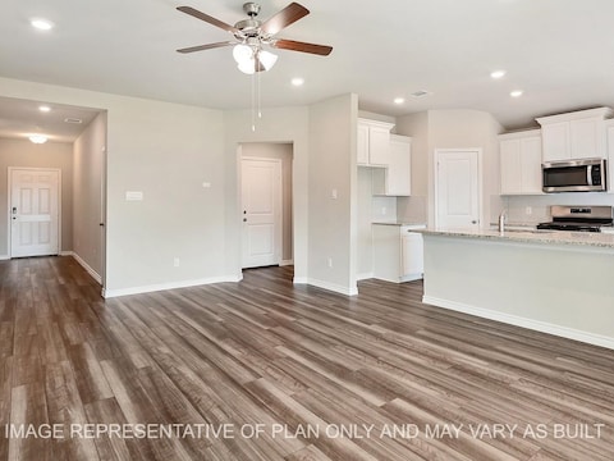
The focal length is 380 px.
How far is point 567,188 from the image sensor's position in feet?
18.0

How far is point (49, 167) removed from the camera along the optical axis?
9.03 meters

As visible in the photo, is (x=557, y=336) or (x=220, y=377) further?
(x=557, y=336)

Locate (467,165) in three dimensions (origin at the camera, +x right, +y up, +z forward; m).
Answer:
(2.57, 1.03, 6.12)

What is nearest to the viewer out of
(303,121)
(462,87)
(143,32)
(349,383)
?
(349,383)

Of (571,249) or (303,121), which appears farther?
(303,121)

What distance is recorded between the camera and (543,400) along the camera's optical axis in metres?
2.43

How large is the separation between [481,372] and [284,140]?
4.30m

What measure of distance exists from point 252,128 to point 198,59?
208cm

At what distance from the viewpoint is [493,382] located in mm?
2666

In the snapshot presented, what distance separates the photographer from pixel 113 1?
2797mm

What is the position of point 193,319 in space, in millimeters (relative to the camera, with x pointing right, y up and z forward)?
(-1240, -973, 4159)

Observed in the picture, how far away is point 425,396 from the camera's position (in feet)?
8.12

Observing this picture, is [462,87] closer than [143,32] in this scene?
No

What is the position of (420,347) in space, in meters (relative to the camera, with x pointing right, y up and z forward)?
(0.98, -1.02, 3.31)

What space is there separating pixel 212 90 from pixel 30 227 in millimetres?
6823

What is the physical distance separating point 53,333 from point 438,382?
3545mm

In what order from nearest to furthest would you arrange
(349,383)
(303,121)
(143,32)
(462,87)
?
1. (349,383)
2. (143,32)
3. (462,87)
4. (303,121)

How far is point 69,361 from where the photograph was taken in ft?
9.96

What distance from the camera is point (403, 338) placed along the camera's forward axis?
3.54 metres

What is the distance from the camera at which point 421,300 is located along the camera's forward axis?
493cm

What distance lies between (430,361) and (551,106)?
183 inches

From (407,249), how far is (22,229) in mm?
8664
